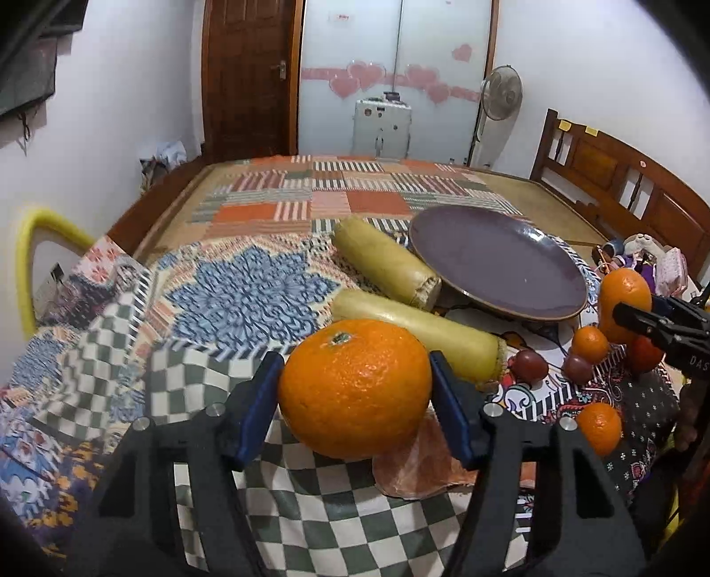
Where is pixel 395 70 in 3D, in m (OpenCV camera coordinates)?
(0.294, -1.587, 1.524)

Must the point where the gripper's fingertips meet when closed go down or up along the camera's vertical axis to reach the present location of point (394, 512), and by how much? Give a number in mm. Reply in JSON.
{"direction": "down", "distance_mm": 71}

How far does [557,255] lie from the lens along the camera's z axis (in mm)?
250

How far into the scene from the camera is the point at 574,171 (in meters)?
1.056

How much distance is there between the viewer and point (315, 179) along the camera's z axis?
36.42 inches

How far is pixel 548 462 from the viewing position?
0.171 feet

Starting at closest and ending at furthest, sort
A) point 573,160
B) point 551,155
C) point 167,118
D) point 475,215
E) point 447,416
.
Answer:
1. point 447,416
2. point 475,215
3. point 573,160
4. point 551,155
5. point 167,118

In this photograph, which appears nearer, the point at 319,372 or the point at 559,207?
the point at 319,372

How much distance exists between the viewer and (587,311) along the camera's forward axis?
21.2 centimetres

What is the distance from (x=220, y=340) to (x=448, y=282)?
0.545 feet

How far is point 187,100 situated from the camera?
1.674m

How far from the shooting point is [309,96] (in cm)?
159.9

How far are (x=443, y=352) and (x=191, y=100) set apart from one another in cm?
287.6

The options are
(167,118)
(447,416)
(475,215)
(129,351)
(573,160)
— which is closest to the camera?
(447,416)

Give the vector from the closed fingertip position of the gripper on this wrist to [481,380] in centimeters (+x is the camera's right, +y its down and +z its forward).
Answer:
(6.8, 1.6, 0.0)

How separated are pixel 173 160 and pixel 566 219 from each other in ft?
7.189

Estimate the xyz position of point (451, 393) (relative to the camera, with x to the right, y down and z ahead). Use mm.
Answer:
(33, 36, 85)

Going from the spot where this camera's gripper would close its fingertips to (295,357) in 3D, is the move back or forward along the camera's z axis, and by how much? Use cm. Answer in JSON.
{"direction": "back", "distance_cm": 2.9}

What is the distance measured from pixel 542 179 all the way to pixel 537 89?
66.1 centimetres

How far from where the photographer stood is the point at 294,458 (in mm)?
114

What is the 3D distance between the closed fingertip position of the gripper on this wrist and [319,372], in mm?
43

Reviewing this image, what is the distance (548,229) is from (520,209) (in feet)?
0.488

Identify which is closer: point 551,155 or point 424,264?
point 424,264

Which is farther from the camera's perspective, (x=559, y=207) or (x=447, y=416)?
(x=559, y=207)

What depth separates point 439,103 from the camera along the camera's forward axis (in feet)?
5.616

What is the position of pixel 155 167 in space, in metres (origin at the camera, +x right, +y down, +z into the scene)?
(-1.235, -0.738, 1.225)
